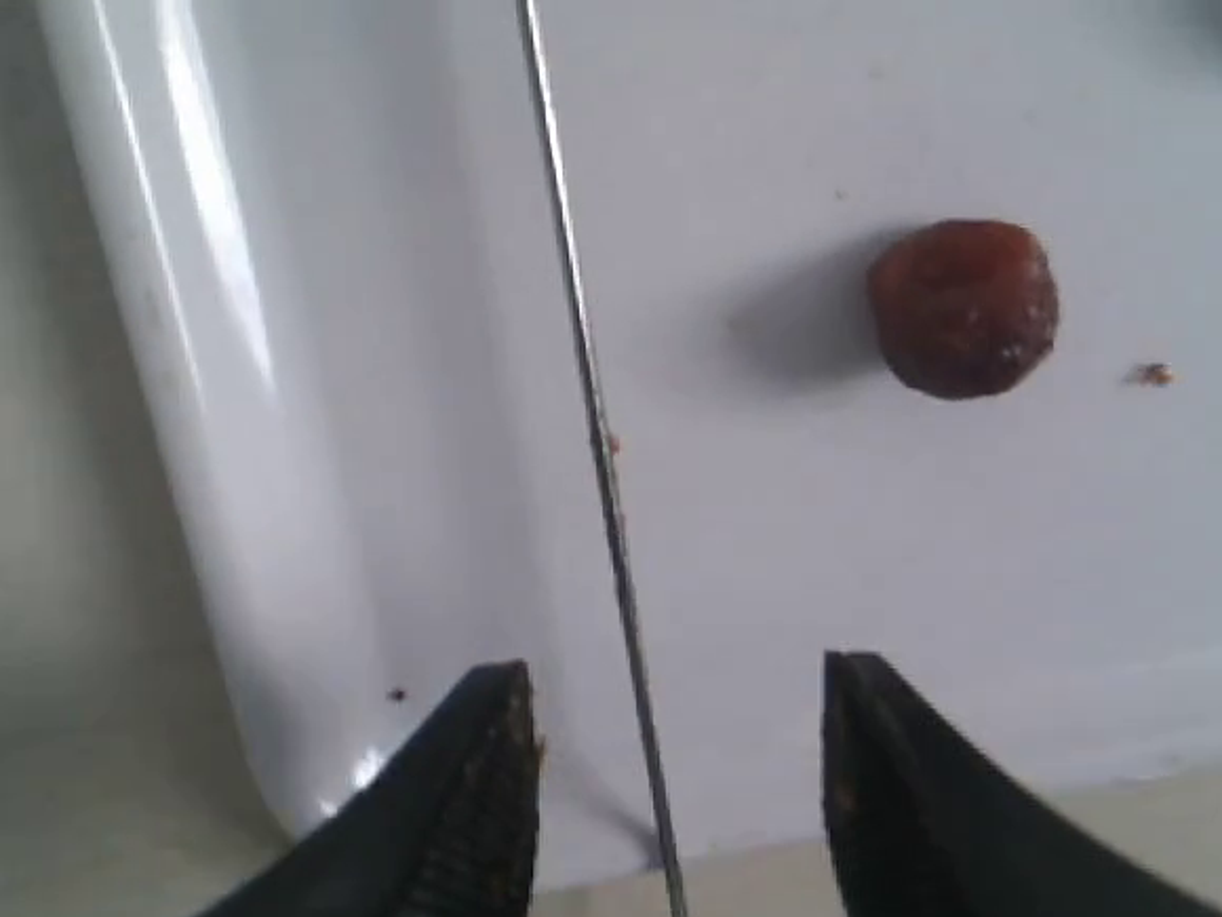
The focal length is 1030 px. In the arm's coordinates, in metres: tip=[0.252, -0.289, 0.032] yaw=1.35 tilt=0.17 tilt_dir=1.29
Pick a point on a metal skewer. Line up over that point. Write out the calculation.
Metal skewer: at (603, 443)
Where the gripper would land: (631, 584)
Error right in the picture ≈ -0.004 m
Error up in the picture ≈ 0.022 m
Picture right, in the arm's axes = (cos(yaw), sin(yaw)) = (cos(1.35), sin(1.35)) = (0.219, 0.976)
Picture up, in the arm's axes = (-sin(yaw), cos(yaw)) = (-0.976, 0.219)
Move = error right * picture right + error up * picture up = -0.004 * (0.219, 0.976) + 0.022 * (-0.976, 0.219) = (-0.022, 0.001) m
Goal = tip + move = (0.252, -0.289) + (-0.022, 0.001) = (0.230, -0.288) m
Distance to move = sqrt((-0.022)^2 + 0.001^2) = 0.022 m
Lined up already (within 0.02 m)? 0.022 >= 0.02, so no
